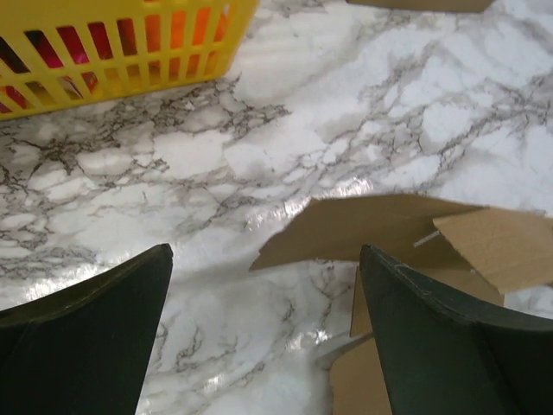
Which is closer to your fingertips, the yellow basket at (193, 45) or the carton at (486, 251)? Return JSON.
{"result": "carton"}
